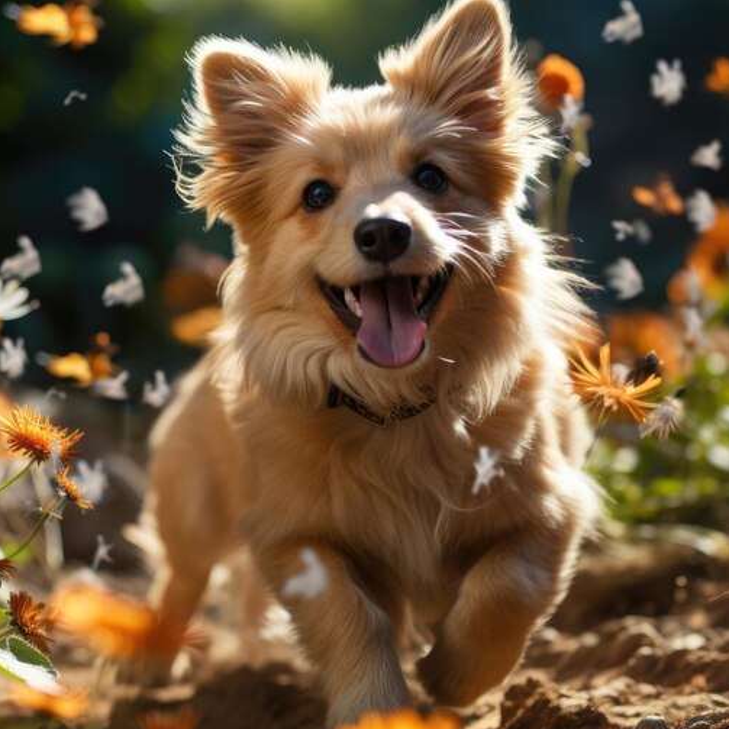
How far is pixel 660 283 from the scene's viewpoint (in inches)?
399

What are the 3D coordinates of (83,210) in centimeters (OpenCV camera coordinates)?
(-85, -47, 354)

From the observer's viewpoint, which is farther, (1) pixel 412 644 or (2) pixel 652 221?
(2) pixel 652 221

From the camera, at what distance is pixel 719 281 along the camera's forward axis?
612 centimetres

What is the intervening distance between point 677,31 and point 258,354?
1227 cm

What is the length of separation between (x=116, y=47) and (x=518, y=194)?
6.93m

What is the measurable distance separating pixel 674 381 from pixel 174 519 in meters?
2.10

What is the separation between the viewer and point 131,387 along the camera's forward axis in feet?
26.8

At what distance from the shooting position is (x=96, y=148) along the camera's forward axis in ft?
32.0

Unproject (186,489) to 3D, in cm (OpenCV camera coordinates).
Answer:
(-72, 50, 468)

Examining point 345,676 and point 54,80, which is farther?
point 54,80

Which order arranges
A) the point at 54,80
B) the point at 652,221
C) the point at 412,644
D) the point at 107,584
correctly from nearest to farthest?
the point at 412,644 → the point at 107,584 → the point at 54,80 → the point at 652,221

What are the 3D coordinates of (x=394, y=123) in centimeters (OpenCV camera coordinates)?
(9, -72, 354)

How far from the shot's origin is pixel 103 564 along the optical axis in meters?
6.48

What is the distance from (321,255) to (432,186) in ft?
1.48

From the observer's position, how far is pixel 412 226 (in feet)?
10.2

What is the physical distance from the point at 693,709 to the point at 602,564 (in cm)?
183

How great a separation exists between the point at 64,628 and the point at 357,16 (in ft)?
50.3

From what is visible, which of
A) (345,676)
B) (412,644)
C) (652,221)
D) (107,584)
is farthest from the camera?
(652,221)

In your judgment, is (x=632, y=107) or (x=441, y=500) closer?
(x=441, y=500)

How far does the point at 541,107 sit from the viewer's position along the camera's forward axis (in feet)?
13.1

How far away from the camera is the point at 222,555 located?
15.9 feet

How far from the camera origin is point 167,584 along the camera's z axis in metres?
4.94
